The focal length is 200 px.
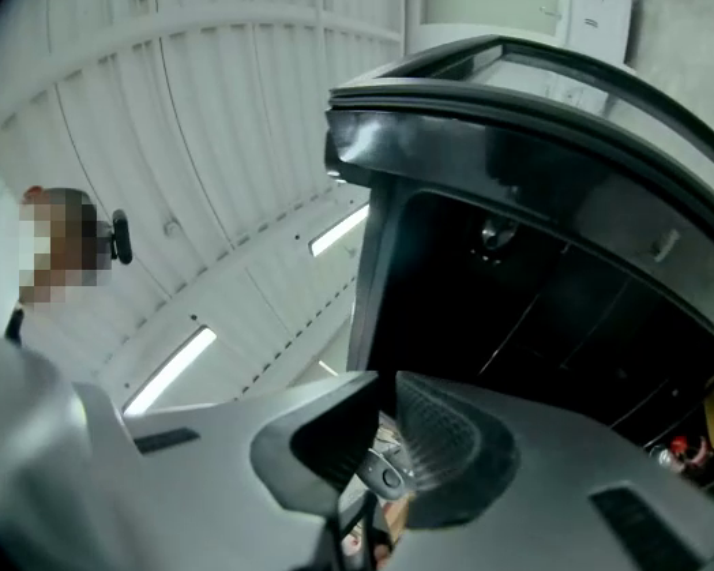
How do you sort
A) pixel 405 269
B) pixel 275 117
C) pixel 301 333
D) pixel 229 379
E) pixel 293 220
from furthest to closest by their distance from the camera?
pixel 301 333, pixel 229 379, pixel 293 220, pixel 275 117, pixel 405 269

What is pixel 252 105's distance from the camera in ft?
4.160

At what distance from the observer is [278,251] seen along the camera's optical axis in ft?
7.463

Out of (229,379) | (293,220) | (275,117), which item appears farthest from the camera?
(229,379)

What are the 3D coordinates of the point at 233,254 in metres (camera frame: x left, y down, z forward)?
(1.158, -0.278, 1.804)

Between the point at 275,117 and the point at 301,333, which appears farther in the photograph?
the point at 301,333

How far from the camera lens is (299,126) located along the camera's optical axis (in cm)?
167.8

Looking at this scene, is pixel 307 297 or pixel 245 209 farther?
pixel 307 297

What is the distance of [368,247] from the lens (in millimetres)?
172

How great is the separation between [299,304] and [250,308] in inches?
31.46

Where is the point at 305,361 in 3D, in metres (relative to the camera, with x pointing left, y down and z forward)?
(0.803, 1.183, 3.124)

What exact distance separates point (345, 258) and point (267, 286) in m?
1.417

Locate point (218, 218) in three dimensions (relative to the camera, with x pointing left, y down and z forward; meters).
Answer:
(1.199, -0.550, 1.579)

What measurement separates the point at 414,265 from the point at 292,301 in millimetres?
2842

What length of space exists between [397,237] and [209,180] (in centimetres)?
187.3

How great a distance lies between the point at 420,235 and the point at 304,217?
2186 millimetres

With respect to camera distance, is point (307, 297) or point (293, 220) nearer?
point (293, 220)

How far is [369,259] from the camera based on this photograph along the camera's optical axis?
176 mm

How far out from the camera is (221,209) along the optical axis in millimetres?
1555

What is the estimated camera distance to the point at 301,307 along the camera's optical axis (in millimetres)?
3059

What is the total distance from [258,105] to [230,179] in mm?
658

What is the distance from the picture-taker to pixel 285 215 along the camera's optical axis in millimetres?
2118

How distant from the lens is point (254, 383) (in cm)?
285.4
